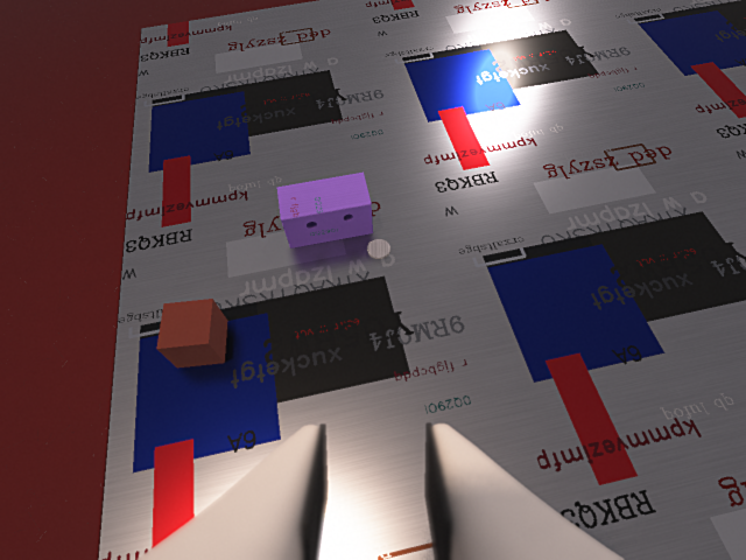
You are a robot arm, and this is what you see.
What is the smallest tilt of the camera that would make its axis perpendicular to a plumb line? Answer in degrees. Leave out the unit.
58
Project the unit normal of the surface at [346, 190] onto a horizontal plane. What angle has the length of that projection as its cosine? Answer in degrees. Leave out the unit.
90
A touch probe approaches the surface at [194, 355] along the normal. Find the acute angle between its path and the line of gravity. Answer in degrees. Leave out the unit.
90
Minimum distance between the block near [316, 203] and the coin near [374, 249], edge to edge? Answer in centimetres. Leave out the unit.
0.7
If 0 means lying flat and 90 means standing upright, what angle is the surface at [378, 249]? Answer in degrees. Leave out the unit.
0
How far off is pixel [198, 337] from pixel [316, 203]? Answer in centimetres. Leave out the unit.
12.6
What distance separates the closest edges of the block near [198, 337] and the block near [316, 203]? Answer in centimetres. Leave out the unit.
7.5
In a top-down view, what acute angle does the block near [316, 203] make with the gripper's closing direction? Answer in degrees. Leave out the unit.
11
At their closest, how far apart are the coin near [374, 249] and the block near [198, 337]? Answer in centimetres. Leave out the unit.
11.6
